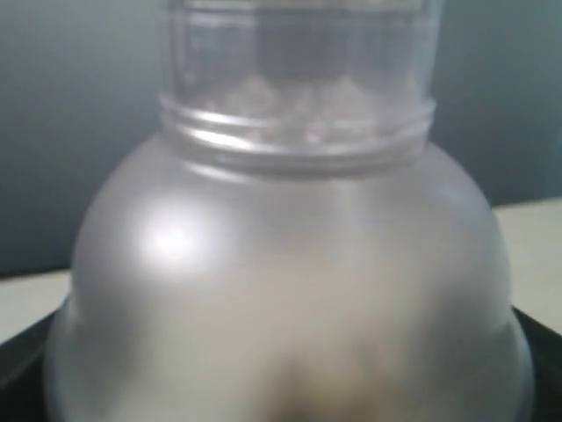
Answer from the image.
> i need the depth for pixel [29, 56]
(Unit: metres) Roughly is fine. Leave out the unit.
0.77
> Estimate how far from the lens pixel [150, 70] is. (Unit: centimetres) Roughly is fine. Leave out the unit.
82
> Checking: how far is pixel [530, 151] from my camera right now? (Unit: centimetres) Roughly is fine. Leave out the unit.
112
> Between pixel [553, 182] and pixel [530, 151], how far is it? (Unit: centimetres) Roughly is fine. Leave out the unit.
15
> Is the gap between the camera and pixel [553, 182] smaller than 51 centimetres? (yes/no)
No
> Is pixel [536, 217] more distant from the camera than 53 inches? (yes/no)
No
